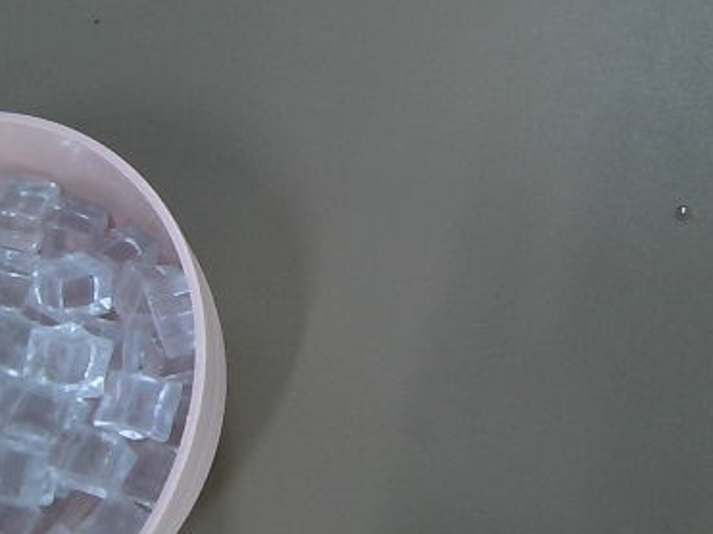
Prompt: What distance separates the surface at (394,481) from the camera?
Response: It's about 14.3 in away.

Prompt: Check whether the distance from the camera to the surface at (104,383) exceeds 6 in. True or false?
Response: true

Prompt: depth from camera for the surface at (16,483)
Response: About 13.1 in.

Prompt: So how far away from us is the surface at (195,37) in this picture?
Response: Somewhere near 17.7 in.

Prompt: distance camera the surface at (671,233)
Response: It's roughly 14.4 in from the lens.

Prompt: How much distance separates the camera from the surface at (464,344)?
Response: Its depth is about 14.7 in.

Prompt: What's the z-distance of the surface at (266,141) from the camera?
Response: That's 16.6 in.

